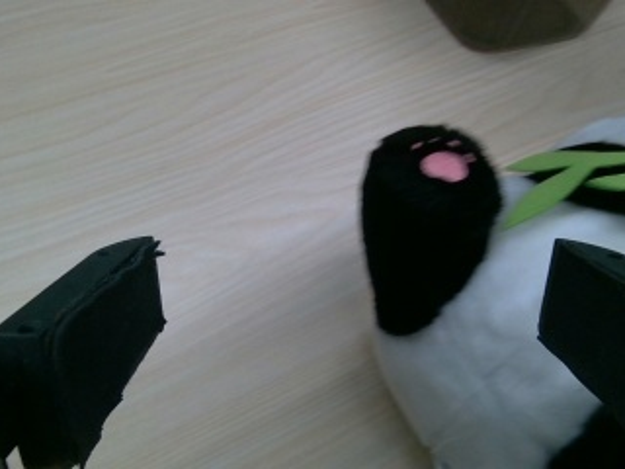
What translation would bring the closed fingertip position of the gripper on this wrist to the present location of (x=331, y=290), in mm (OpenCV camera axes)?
(1, 24, 125)

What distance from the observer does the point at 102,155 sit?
0.279 metres

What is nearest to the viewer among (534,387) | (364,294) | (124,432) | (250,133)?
(534,387)

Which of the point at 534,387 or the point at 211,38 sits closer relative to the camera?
the point at 534,387

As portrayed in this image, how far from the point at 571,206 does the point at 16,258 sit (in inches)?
10.94

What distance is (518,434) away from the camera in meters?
0.135

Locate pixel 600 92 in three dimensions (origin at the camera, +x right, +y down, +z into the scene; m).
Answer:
(0.225, -0.111, 0.329)

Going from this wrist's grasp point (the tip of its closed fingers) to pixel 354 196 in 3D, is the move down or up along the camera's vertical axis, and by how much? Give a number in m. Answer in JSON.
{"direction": "up", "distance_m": 0.032}

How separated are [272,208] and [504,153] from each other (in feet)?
0.545

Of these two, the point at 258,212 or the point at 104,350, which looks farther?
the point at 258,212

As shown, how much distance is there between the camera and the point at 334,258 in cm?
24.9

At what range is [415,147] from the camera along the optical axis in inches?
5.75

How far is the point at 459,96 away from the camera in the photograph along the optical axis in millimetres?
320

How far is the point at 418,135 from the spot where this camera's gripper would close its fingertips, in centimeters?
6.2

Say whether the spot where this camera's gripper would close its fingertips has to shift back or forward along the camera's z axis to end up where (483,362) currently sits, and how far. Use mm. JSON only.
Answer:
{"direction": "forward", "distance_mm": 27}

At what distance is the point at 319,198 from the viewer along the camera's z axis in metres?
0.269

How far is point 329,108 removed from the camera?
0.308 meters

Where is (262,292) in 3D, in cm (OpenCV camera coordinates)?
(-2.8, 3.2, 23.7)

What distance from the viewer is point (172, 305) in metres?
0.231

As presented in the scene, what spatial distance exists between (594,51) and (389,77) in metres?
0.183

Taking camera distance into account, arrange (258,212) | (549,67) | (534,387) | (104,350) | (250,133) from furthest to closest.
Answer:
(549,67) → (250,133) → (258,212) → (534,387) → (104,350)

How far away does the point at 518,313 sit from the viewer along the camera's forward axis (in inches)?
5.26

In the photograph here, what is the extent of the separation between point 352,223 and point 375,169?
0.388 feet

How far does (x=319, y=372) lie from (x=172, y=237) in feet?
0.380

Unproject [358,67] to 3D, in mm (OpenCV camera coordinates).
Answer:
(36, -131, 331)

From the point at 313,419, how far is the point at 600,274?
0.530 ft
